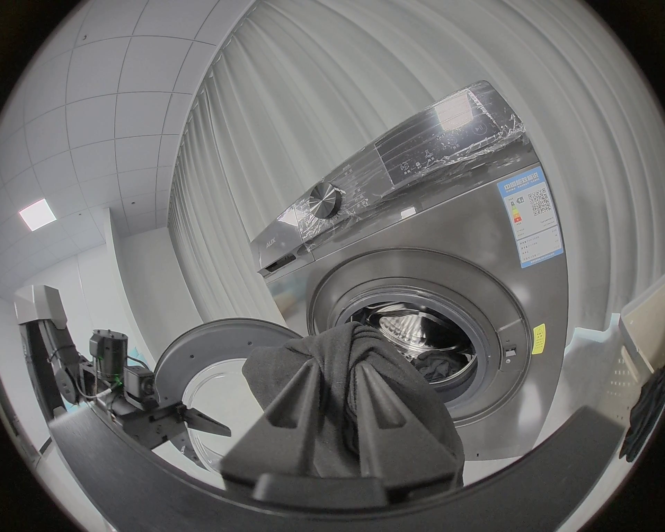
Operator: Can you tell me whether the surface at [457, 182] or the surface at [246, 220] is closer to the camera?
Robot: the surface at [457, 182]
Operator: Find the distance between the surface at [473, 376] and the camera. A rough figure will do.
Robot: 259 millimetres
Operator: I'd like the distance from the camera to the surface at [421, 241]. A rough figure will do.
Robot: 229 millimetres
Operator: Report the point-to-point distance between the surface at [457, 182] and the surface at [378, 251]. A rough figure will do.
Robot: 149 millimetres
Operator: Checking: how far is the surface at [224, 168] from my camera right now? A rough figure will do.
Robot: 1131 millimetres
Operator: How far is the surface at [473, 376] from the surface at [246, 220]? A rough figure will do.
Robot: 1322 millimetres
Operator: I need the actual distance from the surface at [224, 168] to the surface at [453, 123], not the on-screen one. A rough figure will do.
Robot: 1480 millimetres
